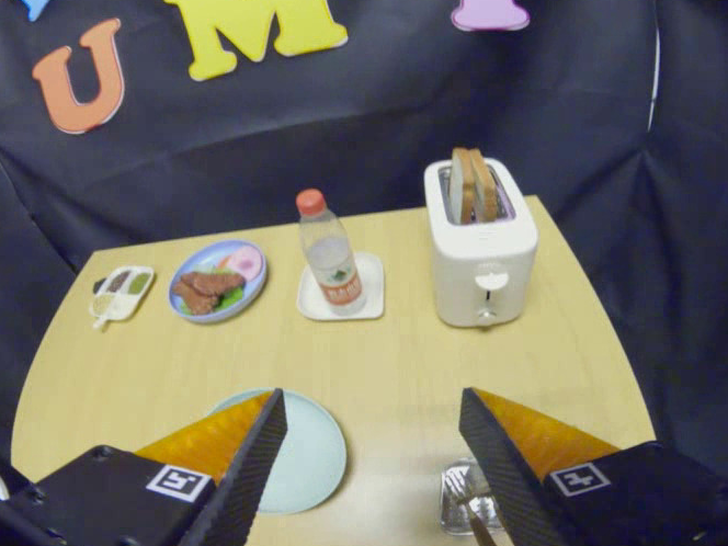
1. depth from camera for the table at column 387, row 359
45.8cm
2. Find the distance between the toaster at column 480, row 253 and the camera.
36.5cm
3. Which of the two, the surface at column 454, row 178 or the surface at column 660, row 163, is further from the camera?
the surface at column 660, row 163
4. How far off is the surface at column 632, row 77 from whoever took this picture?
50.0cm
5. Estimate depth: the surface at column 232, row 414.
12.0cm
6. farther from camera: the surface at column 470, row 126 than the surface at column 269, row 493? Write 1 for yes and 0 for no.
1
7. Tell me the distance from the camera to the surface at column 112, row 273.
66.4cm
